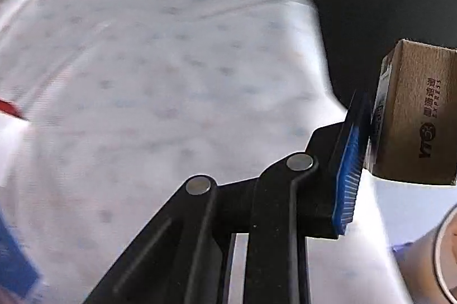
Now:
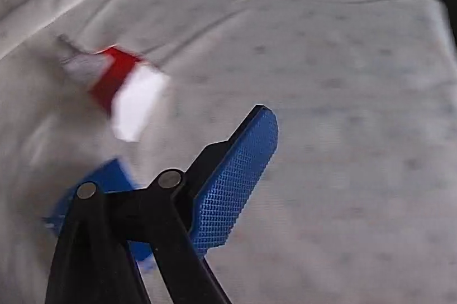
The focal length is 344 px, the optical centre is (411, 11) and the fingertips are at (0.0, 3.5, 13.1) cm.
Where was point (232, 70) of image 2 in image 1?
[81, 108]
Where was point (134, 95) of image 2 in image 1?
out of view
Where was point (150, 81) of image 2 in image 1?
[9, 128]
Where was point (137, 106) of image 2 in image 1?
[1, 152]
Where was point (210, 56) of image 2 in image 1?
[63, 96]
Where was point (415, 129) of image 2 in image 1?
[254, 158]
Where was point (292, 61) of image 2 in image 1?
[132, 93]
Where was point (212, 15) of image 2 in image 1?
[68, 53]
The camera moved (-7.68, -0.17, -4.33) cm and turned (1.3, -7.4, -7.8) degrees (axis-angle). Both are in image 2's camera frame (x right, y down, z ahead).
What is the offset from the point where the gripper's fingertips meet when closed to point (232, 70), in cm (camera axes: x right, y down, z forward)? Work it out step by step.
Match in image 1: (81, 108)
Lens distortion: too large to triangulate
Depth ≈ 19.7 cm
Right of the camera ≈ -11.5 cm
Down from the camera ≈ 3.7 cm
From the fingertips = (right, down, depth) - fingertips = (-11.5, 3.7, 19.7) - (0.0, 3.5, 13.1) = (-11.5, 0.2, 6.6) cm
Is that point where the fingertips would close? no
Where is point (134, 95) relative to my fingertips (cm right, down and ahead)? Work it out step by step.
Match in image 1: out of view, so can't triangulate
Depth ≈ 13.6 cm
Right of the camera ≈ -14.9 cm
Down from the camera ≈ 4.5 cm
From the fingertips = (right, down, depth) - fingertips = (-14.9, 4.5, 13.6) - (0.0, 3.5, 13.1) = (-14.9, 1.0, 0.5) cm
Is that point where the fingertips would close? no
